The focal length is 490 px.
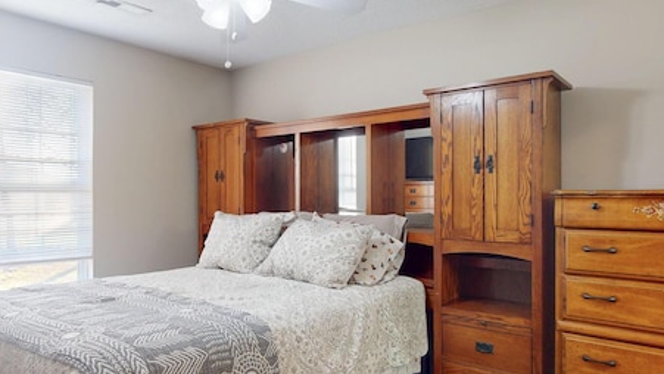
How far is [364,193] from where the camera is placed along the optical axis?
3634mm

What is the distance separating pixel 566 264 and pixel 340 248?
1135mm

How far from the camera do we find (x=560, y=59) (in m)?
2.98

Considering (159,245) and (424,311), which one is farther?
(159,245)

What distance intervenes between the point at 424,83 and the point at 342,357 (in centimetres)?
206

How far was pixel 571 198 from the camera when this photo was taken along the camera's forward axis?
2.37 metres

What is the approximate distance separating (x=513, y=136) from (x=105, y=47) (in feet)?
9.98

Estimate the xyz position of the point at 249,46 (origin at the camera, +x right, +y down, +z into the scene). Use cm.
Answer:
(-68, -115, 402)

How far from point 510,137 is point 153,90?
2.89 m

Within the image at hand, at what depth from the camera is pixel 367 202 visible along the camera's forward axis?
348 centimetres

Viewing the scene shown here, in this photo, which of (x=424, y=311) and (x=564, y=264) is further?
(x=424, y=311)

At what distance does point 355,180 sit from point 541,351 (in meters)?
1.74

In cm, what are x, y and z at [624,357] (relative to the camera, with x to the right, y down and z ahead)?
(128, 75, 220)

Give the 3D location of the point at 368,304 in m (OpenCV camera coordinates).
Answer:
(0.18, 0.60, 2.50)

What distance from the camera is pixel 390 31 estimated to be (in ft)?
12.1

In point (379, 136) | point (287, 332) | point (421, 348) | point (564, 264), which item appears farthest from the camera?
point (379, 136)

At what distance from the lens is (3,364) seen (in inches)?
68.1

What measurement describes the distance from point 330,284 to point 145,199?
6.88ft

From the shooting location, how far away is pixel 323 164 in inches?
154

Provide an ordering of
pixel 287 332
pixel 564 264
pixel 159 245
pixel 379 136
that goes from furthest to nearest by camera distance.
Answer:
pixel 159 245 → pixel 379 136 → pixel 564 264 → pixel 287 332

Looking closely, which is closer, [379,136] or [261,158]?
[379,136]

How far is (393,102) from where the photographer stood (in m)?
3.67

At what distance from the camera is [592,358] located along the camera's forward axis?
2.28 m
